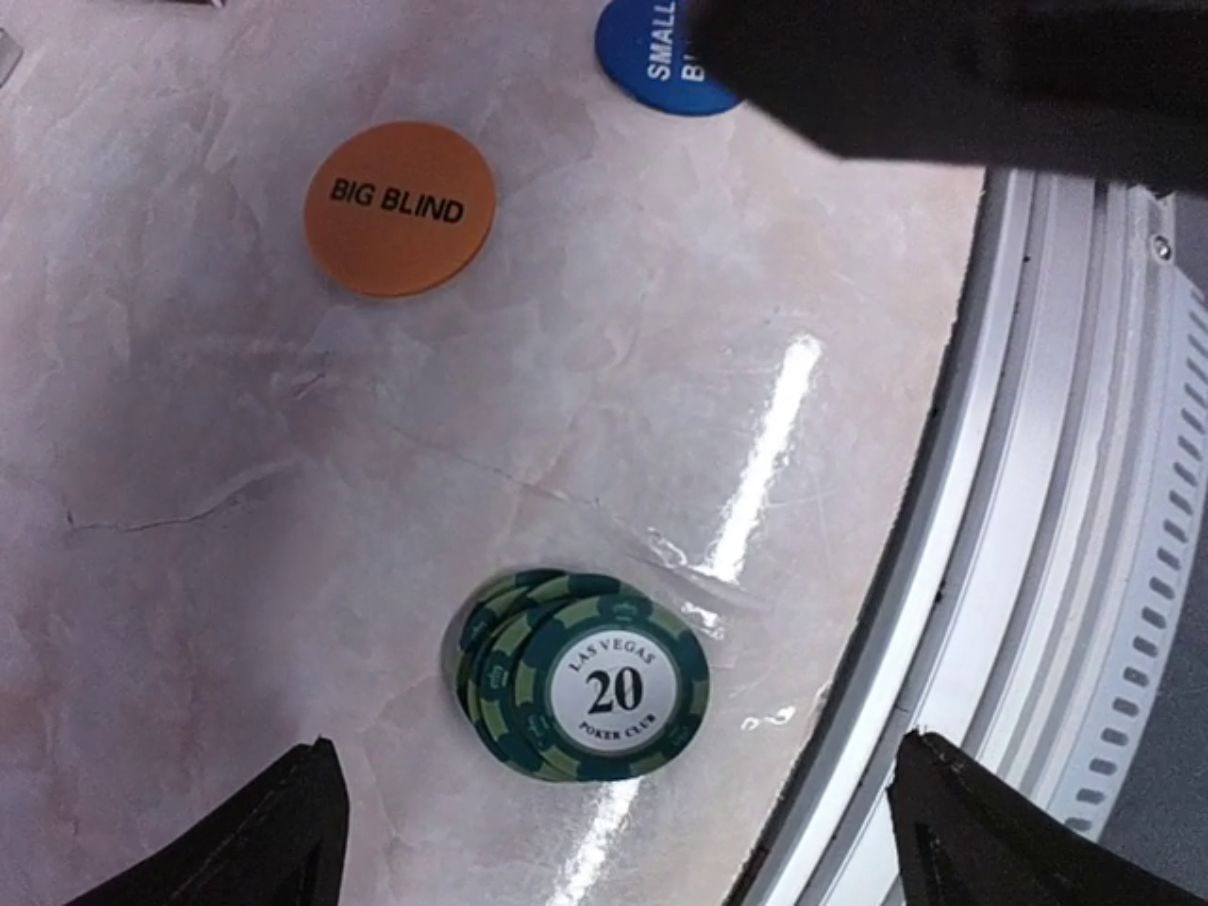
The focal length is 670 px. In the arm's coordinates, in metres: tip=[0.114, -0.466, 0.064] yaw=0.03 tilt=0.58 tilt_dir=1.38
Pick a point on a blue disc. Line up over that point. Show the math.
Blue disc: pixel (644, 51)
Spot straight below the gripper: (589, 724)
Offset right in the image: about 0.020 m
Offset up in the image: about 0.170 m
Image right, in the arm's axes = (cos(yaw), sin(yaw)) = (cos(0.03), sin(0.03)) = (1.000, 0.030)
Image up, in the arm's axes = (-sin(yaw), cos(yaw)) = (-0.030, 1.000)
Move = offset right * image right + offset up * image up = 0.020 * (1.000, 0.030) + 0.170 * (-0.030, 1.000) = (0.015, 0.171) m
New position = tip + move = (0.114, -0.466) + (0.015, 0.171) = (0.129, -0.295) m
Distance to move = sqrt(0.015^2 + 0.171^2) = 0.172 m
Lined up before the move (within 0.02 m)? 0.172 >= 0.02, so no
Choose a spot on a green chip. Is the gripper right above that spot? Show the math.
Green chip: pixel (610, 678)
Spot straight below the gripper: (589, 724)
Offset right in the image: about 0.004 m
Offset up in the image: about 0.010 m
Image right, in the arm's axes = (cos(yaw), sin(yaw)) = (cos(0.03), sin(0.03)) = (1.000, 0.030)
Image up, in the arm's axes = (-sin(yaw), cos(yaw)) = (-0.030, 1.000)
Move = offset right * image right + offset up * image up = 0.004 * (1.000, 0.030) + 0.010 * (-0.030, 1.000) = (0.004, 0.010) m
New position = tip + move = (0.114, -0.466) + (0.004, 0.010) = (0.118, -0.456) m
Distance to move = sqrt(0.004^2 + 0.010^2) = 0.011 m
Lined up (within 0.02 m)? 0.011 < 0.02, so yes
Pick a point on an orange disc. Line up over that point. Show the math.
Orange disc: pixel (401, 206)
Spot straight below the gripper: (589, 724)
Offset right in the image: about -0.042 m
Offset up in the image: about 0.118 m
Image right, in the arm's axes = (cos(yaw), sin(yaw)) = (cos(0.03), sin(0.03)) = (1.000, 0.030)
Image up, in the arm's axes = (-sin(yaw), cos(yaw)) = (-0.030, 1.000)
Move = offset right * image right + offset up * image up = -0.042 * (1.000, 0.030) + 0.118 * (-0.030, 1.000) = (-0.046, 0.117) m
New position = tip + move = (0.114, -0.466) + (-0.046, 0.117) = (0.068, -0.349) m
Distance to move = sqrt((-0.046)^2 + 0.117^2) = 0.126 m
Lined up before the move (within 0.02 m)? 0.126 >= 0.02, so no
